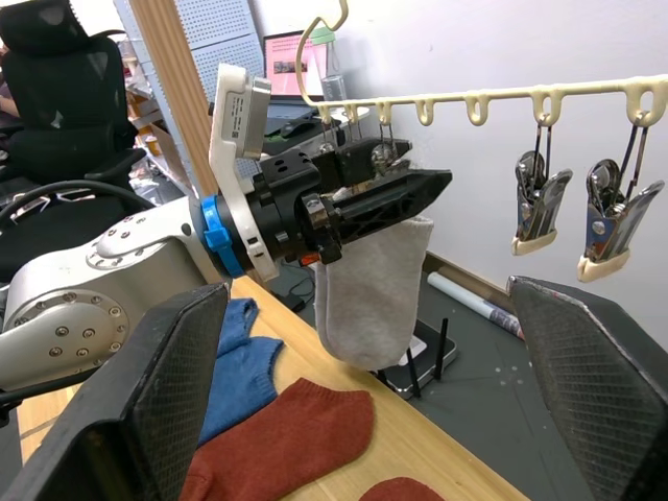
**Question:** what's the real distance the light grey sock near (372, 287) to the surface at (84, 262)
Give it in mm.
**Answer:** 205 mm

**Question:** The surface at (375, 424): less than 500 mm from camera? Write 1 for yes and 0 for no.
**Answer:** 1

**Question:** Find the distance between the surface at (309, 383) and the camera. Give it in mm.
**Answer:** The depth is 385 mm.

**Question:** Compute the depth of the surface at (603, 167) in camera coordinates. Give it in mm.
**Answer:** 159 mm.

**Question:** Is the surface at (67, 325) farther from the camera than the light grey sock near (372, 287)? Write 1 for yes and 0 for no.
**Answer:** 0

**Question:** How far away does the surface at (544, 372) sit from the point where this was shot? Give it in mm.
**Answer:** I'd estimate 89 mm.

